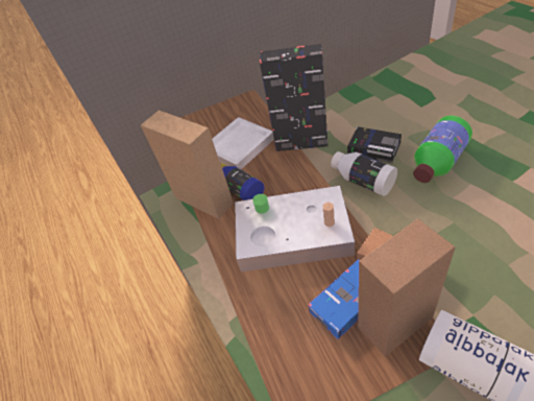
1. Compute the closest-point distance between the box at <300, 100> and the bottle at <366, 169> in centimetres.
5.5
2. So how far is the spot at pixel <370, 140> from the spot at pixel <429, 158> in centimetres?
12.2
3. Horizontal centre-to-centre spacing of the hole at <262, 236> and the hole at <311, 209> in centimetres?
8.9
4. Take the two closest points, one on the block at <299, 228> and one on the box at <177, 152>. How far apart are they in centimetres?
2.7
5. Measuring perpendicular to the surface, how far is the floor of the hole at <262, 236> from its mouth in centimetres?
1.0
